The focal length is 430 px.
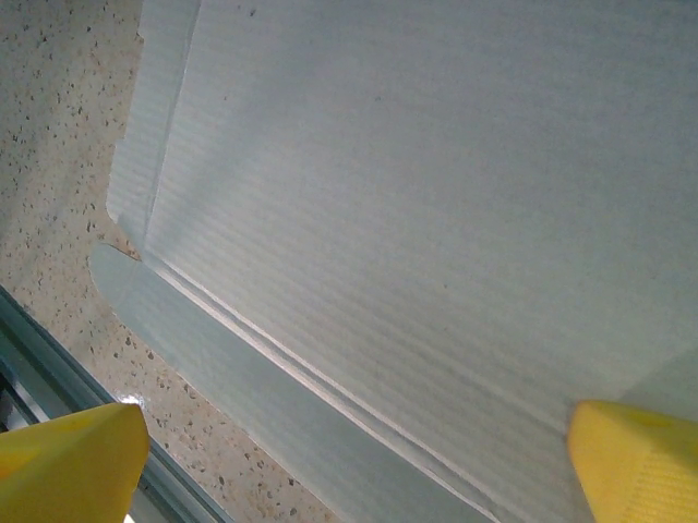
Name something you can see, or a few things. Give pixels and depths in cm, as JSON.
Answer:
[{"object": "desk", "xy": [55, 131], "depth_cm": 20.9}, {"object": "box", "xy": [436, 196], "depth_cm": 10.9}]

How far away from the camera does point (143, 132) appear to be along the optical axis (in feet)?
0.562

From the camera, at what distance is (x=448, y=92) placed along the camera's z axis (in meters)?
0.106

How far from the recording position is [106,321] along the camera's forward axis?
19.4 centimetres

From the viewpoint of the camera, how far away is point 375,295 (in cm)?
12.0

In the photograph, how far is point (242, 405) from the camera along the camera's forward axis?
0.150m

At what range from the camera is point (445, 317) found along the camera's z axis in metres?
0.110

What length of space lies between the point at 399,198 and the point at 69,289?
183 mm

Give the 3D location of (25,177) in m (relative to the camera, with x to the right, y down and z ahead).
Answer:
(-0.175, -0.048, 0.227)

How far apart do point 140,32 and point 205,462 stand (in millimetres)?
172

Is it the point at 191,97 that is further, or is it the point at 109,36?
the point at 109,36

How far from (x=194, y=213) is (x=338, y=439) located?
95 millimetres

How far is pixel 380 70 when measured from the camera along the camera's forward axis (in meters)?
0.115

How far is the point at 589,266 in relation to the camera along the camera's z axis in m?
0.092

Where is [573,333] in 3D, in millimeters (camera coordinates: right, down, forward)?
(49, 15, 94)

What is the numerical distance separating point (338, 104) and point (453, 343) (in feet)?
0.243

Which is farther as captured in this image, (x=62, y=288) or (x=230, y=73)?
(x=62, y=288)

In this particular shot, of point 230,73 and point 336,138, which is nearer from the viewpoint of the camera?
point 336,138
